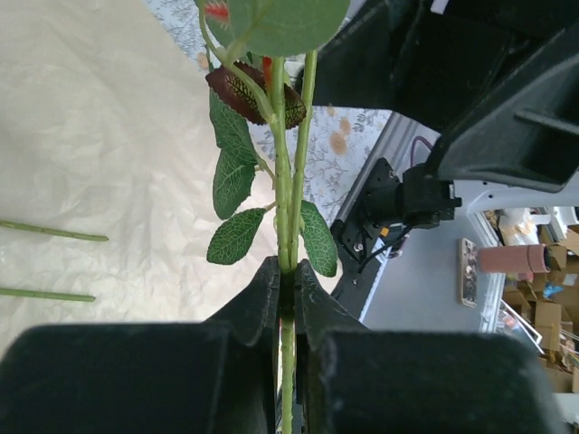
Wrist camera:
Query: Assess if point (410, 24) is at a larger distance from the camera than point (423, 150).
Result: no
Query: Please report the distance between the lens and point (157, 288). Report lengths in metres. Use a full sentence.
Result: The depth at point (157, 288) is 0.349 m.
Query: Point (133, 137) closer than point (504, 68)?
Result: no
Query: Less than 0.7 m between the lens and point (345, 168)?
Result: yes
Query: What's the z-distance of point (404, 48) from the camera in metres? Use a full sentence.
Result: The image puts point (404, 48) at a depth of 0.168 m.
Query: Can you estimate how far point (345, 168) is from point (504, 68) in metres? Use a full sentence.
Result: The real-world distance between point (504, 68) and point (345, 168) is approximately 0.415 m.
